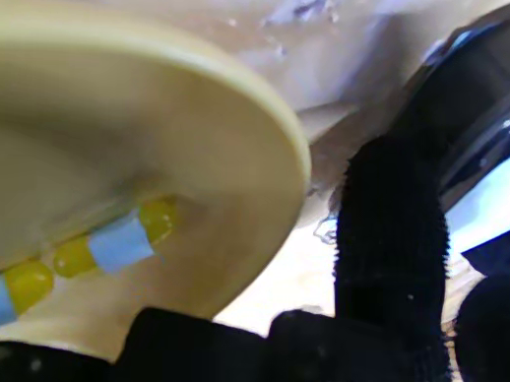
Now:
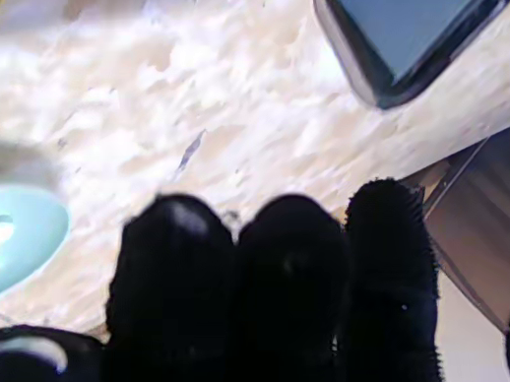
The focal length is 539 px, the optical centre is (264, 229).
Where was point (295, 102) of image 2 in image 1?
hidden
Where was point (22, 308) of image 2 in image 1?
out of view
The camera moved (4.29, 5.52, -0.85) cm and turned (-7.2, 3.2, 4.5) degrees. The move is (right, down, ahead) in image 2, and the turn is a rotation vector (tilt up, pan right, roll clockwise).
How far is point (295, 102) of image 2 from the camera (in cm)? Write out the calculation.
Match in image 1: hidden, so can't triangulate
Depth ≈ 30.0 cm
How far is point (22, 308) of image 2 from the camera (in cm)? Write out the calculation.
Match in image 1: out of view, so can't triangulate
Depth ≈ 33.8 cm
